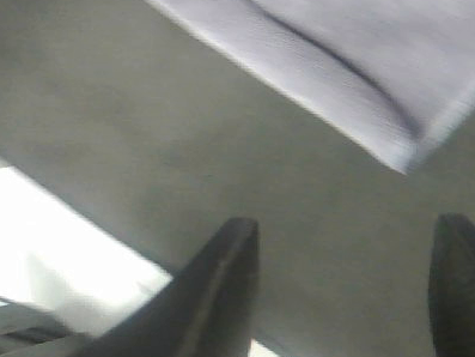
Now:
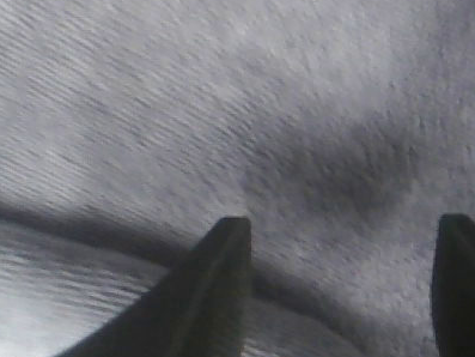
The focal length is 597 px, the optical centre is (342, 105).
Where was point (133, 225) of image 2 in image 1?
[318, 45]
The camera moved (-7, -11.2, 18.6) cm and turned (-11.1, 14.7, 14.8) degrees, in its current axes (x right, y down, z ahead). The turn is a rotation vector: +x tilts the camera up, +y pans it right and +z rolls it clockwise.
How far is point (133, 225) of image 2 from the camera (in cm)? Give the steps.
In image 1: (318, 45)
Lens distortion: small
With the camera's turn undone = (318, 45) rotated by (11.1, -14.7, -14.8) degrees = (125, -51)
Disparity in y = -51 - 225 = -276 px
Pixels from centre = -51 - 105 = -156 px
Depth = (focal length * move down - pixels from centre * move ahead) / disparity = (597 * (-11.2) - (-156) * 18.6) / (-276) = (-6686.4 - (-2901.6)) / (-276) = -3784.8 / (-276) = 13.7 cm
